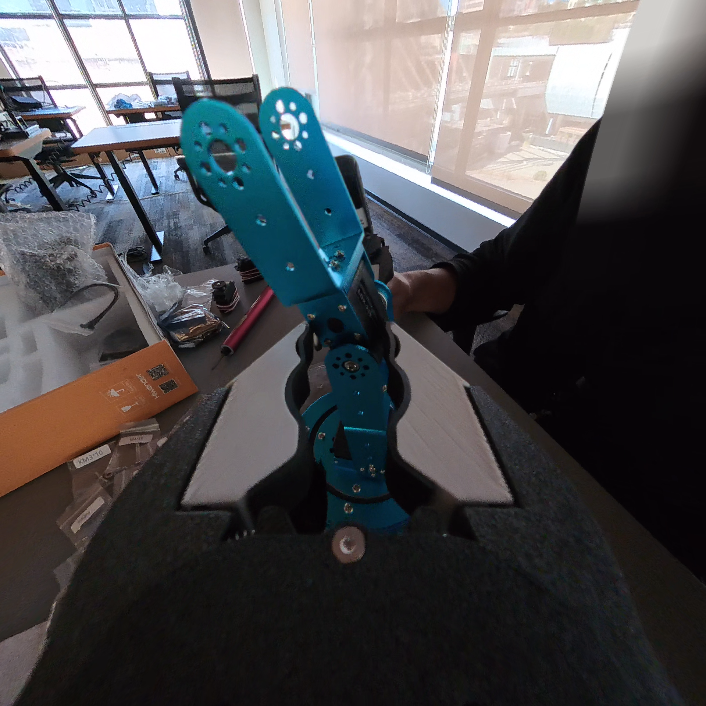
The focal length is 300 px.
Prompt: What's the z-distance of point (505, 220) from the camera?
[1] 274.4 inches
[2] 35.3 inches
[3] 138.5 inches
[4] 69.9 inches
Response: 4

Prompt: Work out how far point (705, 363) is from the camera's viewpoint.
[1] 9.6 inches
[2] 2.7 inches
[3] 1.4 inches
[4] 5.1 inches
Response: 1

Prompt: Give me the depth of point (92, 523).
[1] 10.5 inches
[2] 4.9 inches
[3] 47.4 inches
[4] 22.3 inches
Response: 1

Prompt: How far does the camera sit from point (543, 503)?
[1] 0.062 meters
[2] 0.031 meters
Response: 1

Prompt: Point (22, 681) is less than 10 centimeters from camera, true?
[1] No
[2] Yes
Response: 1

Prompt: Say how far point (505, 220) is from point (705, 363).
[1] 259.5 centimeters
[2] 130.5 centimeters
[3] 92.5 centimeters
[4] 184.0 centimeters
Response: 4

